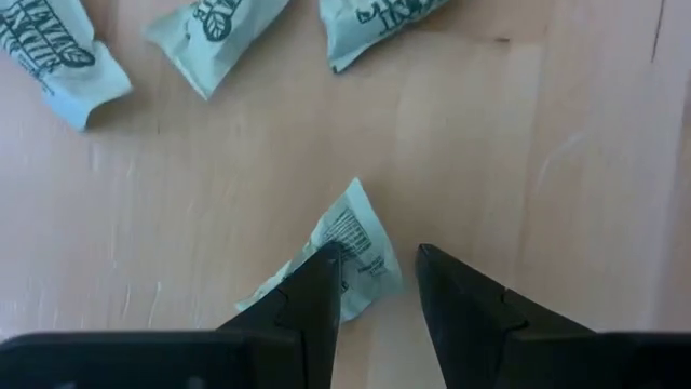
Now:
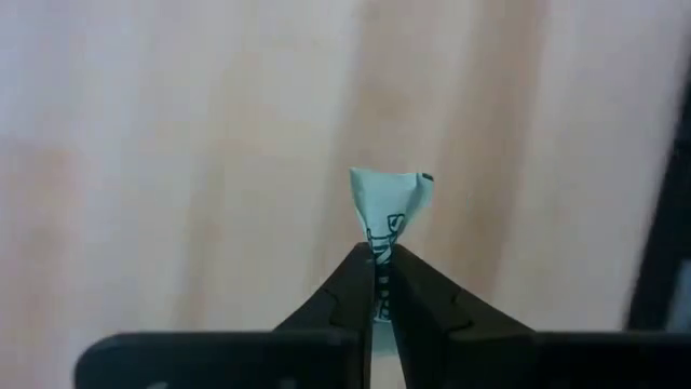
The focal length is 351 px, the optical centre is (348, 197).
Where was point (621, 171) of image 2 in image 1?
out of view
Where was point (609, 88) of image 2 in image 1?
out of view
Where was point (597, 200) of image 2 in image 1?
out of view
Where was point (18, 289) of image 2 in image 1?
out of view
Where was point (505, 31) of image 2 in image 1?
out of view
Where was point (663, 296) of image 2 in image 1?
out of view
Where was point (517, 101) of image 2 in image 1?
out of view
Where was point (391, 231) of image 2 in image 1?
moved
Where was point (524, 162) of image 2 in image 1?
out of view
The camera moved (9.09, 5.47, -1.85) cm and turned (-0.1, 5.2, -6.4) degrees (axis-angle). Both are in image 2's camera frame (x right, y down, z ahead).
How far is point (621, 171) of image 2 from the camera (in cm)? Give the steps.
Match in image 1: out of view, so can't triangulate
Depth ≈ 14.9 cm
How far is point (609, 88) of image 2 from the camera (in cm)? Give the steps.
Match in image 1: out of view, so can't triangulate
Depth ≈ 14.5 cm
